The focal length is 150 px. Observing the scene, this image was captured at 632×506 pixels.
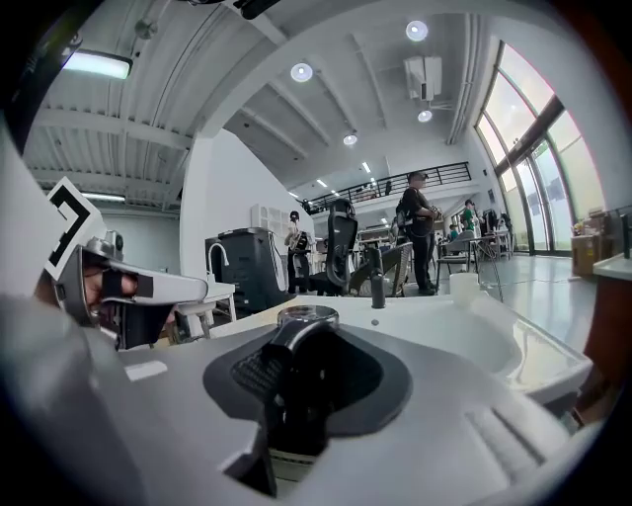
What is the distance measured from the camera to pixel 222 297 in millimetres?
918

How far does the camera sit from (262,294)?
1.461m

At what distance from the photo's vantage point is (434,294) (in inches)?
61.34

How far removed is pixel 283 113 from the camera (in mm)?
4347

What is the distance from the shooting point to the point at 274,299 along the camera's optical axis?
160.0cm

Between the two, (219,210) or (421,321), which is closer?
(421,321)

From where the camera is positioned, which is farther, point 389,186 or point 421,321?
point 389,186

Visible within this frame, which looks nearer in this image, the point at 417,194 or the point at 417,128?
the point at 417,194

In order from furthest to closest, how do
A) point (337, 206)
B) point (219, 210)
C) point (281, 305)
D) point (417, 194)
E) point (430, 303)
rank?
point (219, 210) → point (417, 194) → point (337, 206) → point (281, 305) → point (430, 303)

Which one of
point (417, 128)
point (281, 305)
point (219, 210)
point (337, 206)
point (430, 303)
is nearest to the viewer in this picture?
point (430, 303)

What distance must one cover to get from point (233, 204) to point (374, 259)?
295.0 cm

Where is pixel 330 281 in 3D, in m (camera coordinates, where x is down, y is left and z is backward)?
(0.257, -0.145, -1.184)

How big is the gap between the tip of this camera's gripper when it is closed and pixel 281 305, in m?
0.475

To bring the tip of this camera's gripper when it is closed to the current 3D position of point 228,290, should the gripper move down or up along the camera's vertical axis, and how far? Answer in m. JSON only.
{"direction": "down", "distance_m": 0.236}

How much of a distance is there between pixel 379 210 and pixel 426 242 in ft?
14.179

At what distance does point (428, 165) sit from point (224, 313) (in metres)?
7.352

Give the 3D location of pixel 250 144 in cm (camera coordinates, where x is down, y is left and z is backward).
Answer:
(-436.9, 258.3, -524.6)

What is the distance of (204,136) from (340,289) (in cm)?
241.0

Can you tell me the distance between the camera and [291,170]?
7.196 metres

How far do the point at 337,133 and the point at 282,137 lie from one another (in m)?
2.380

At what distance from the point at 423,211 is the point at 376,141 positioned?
5.429 meters

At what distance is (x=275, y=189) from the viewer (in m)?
3.734

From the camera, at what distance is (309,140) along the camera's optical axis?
5982mm

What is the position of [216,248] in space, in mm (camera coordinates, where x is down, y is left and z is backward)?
(-9, 1192, -1686)

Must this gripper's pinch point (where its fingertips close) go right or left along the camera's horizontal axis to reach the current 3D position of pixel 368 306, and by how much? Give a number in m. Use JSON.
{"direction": "right", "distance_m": 0.188}

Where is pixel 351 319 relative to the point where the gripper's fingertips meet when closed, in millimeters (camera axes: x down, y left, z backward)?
(136, -111, -266)

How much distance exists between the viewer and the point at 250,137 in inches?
193.72
